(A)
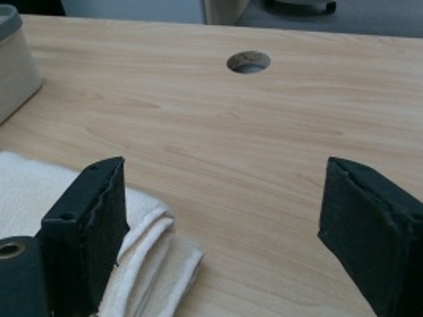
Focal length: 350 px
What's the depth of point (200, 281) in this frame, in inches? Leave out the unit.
8.4
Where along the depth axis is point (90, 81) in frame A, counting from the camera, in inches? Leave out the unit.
15.8
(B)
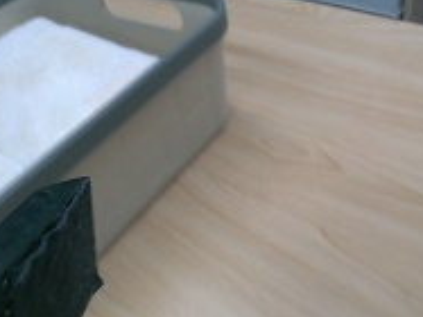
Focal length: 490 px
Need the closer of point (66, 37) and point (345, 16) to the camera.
point (66, 37)
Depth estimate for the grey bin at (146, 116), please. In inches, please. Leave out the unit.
10.6
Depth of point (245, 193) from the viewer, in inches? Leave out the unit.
12.1
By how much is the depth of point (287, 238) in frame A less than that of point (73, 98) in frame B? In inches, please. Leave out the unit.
3.6
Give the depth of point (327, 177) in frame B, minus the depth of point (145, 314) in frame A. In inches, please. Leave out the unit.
5.0
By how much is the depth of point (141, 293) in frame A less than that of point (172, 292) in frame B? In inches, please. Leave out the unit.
3.4
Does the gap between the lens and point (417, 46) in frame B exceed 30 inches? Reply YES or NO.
NO.
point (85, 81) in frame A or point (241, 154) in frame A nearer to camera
point (241, 154) in frame A
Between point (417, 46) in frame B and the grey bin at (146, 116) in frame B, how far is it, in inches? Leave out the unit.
9.8
